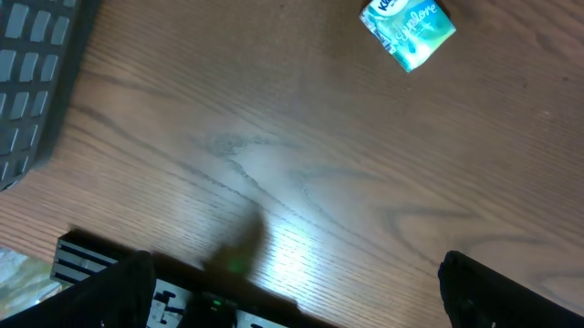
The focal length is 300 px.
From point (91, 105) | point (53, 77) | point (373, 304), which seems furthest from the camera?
point (373, 304)

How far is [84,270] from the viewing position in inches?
14.32

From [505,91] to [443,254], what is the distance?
195mm

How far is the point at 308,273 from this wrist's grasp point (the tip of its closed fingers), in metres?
0.290

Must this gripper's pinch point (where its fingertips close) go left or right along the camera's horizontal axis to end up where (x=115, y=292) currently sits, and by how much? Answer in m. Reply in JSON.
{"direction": "left", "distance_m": 0.046}

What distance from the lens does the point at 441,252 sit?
0.351 m

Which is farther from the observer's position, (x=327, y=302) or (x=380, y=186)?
(x=327, y=302)

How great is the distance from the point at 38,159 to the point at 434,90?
1.520ft

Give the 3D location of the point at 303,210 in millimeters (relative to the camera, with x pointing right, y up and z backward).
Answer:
(12, -54, -349)

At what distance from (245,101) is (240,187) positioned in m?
0.099

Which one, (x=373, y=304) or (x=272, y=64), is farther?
(x=373, y=304)

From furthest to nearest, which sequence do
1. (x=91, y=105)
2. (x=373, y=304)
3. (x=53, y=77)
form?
(x=373, y=304)
(x=91, y=105)
(x=53, y=77)

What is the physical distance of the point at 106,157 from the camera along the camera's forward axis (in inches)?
13.76

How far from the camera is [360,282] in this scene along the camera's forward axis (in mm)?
365

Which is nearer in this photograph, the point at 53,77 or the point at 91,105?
the point at 53,77

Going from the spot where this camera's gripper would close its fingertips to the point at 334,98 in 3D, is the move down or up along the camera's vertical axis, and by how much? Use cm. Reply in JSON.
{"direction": "up", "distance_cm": 10.5}

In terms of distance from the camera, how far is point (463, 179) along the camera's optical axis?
331 mm

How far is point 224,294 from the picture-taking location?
379mm

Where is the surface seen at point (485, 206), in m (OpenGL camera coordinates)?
(0.220, -0.048, -0.337)

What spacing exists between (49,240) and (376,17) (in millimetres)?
469

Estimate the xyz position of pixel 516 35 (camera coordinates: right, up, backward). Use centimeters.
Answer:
(22.6, 13.2, -29.8)

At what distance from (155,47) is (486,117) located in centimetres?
36.6

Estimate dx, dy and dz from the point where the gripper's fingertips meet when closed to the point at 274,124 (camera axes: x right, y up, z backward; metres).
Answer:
(-0.020, 0.078, -0.235)

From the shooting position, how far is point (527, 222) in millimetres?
338

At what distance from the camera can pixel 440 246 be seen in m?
0.350

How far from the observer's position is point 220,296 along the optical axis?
1.174 ft

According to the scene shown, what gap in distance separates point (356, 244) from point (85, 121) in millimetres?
350
